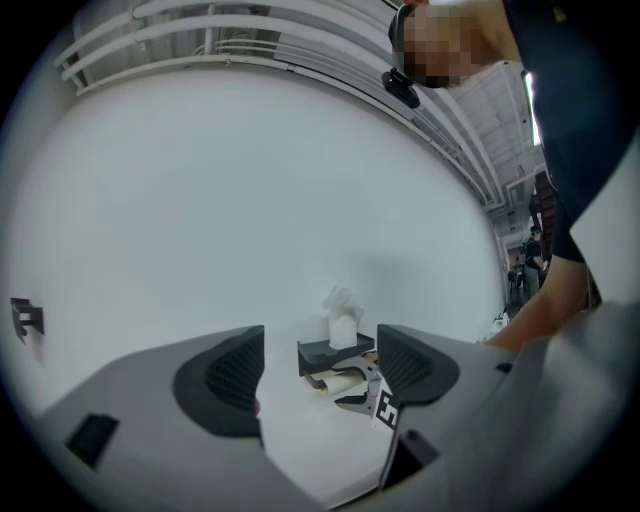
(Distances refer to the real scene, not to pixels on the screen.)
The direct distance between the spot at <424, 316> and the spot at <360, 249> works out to 0.421 m.
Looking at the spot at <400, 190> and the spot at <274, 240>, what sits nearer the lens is the spot at <274, 240>.
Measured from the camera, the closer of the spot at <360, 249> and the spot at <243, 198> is the spot at <243, 198>.
